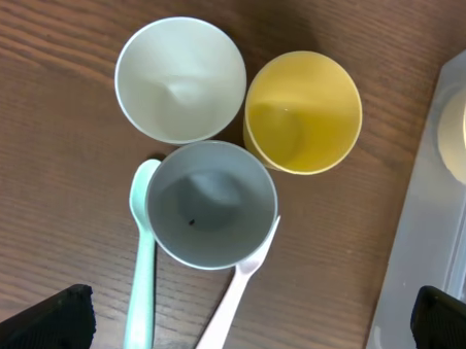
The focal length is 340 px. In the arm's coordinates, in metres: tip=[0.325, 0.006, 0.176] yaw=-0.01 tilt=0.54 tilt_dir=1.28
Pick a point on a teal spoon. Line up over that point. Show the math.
Teal spoon: pixel (139, 325)
Going straight down, the gripper lands at: (214, 248)
Offset right in the image ≈ -0.054 m
Offset up in the image ≈ -0.068 m
Image right, in the arm's axes = (cos(yaw), sin(yaw)) = (cos(-0.01), sin(-0.01)) = (1.000, -0.010)
Image up, in the arm's axes = (-sin(yaw), cos(yaw)) = (0.010, 1.000)
Move = offset right · image right + offset up · image up = -0.054 · (1.000, -0.010) + (-0.068) · (0.010, 1.000) = (-0.055, -0.067) m
Target = tip + move = (0.325, 0.006) + (-0.055, -0.067) = (0.270, -0.061) m
Length of the move = √((-0.055)² + (-0.067)²) = 0.087 m
Lined up before the move (within 0.02 m)? 0.087 ≥ 0.02, so no
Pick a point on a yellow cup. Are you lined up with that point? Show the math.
Yellow cup: pixel (302, 112)
Going straight down, the gripper lands at: (214, 248)
Offset right in the image ≈ 0.075 m
Offset up in the image ≈ 0.108 m
Image right, in the arm's axes = (cos(yaw), sin(yaw)) = (cos(-0.01), sin(-0.01)) = (1.000, -0.010)
Image up, in the arm's axes = (-sin(yaw), cos(yaw)) = (0.010, 1.000)
Move = offset right · image right + offset up · image up = 0.075 · (1.000, -0.010) + 0.108 · (0.010, 1.000) = (0.076, 0.107) m
Target = tip + move = (0.325, 0.006) + (0.076, 0.107) = (0.401, 0.113) m
Length of the move = √(0.076² + 0.107²) = 0.131 m
Lined up (within 0.02 m)? 0.131 ≥ 0.02, so no
